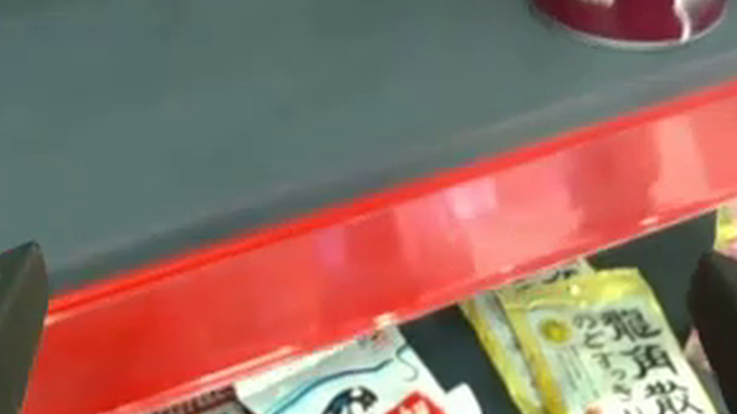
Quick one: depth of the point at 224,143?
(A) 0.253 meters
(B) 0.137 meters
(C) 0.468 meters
(A)

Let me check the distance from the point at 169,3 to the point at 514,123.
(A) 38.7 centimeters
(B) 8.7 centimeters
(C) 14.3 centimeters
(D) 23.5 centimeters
(C)

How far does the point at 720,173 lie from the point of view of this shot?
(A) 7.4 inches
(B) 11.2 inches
(B)

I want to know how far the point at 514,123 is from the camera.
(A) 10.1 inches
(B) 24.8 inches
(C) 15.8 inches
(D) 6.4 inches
(A)

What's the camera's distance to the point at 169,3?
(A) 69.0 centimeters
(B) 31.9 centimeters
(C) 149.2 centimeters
(B)

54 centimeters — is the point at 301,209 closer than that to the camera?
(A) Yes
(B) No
(A)

